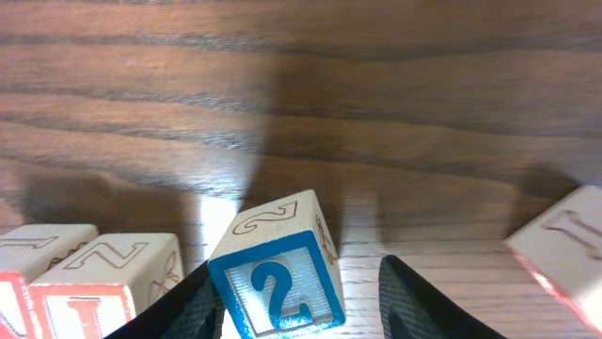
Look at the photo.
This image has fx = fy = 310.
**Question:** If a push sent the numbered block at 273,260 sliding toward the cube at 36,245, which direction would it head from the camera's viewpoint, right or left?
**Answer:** Left

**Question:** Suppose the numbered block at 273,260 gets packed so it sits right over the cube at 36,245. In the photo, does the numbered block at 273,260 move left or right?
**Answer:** Left

